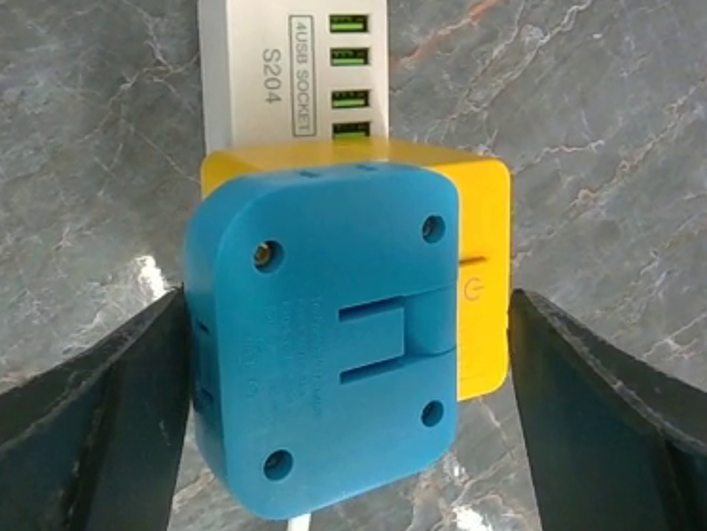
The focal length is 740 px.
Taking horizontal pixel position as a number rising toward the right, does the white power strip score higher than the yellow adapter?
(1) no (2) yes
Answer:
1
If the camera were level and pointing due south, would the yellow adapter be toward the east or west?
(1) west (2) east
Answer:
1
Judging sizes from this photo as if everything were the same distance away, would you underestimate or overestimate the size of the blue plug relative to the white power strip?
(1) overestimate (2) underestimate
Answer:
1
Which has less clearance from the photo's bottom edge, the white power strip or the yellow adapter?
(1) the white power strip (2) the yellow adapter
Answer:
2
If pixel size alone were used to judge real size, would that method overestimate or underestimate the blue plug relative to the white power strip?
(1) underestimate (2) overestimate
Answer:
2
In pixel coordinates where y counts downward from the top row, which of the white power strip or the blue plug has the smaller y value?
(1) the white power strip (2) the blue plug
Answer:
1
